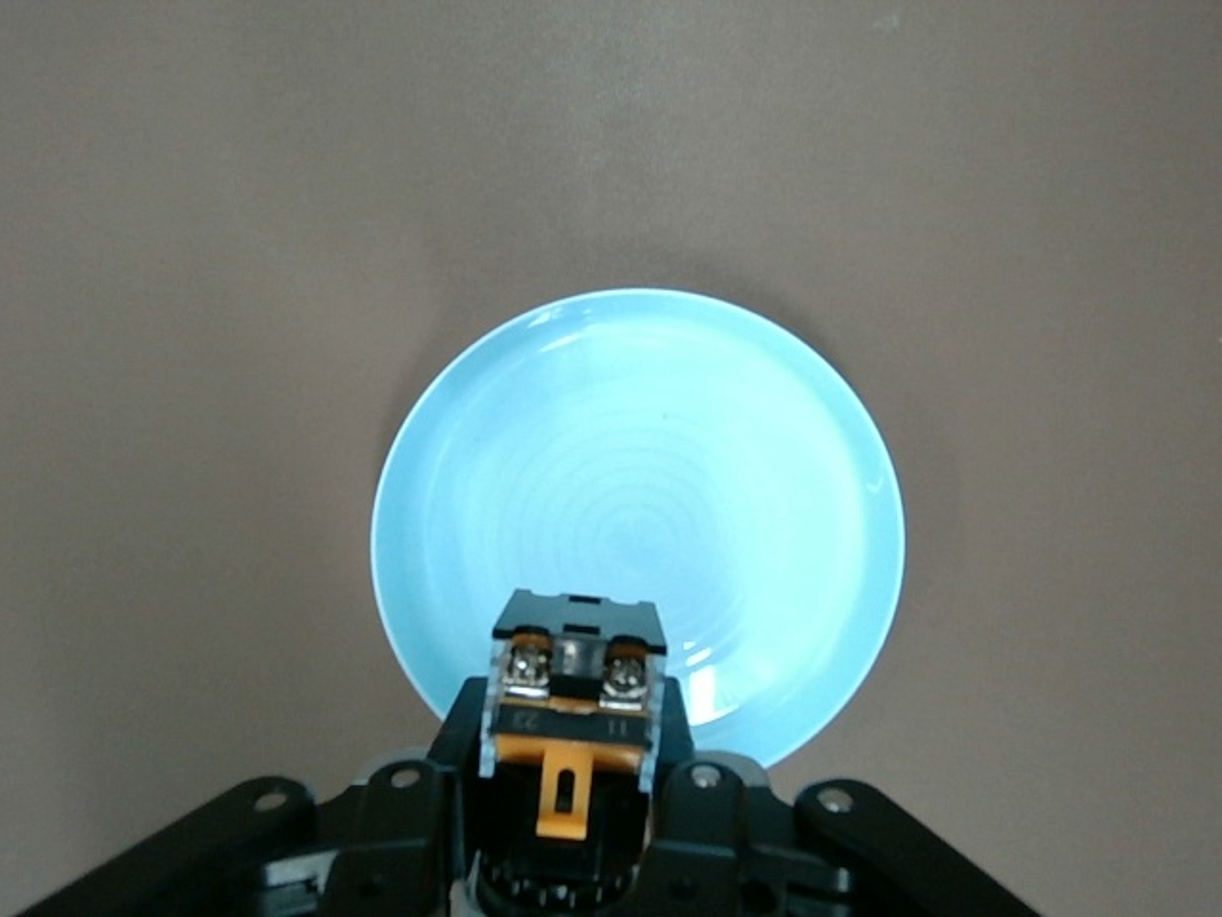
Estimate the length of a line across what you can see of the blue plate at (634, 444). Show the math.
True size ≈ 18.2 cm
Opposite edges: (383, 475), (902, 555)
Apparent size = √((902 − 383)² + (555 − 475)²) = 525 px
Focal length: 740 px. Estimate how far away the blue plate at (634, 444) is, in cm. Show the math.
Depth = focal length × true size / apparent size = 740 × 18.2 / 525 = 25.7 cm
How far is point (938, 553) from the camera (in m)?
0.278
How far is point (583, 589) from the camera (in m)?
0.272
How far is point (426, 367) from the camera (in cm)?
26.3
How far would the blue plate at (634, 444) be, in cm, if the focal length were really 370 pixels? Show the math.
Depth = focal length × true size / apparent size = 370 × 18.2 / 525 = 12.8 cm
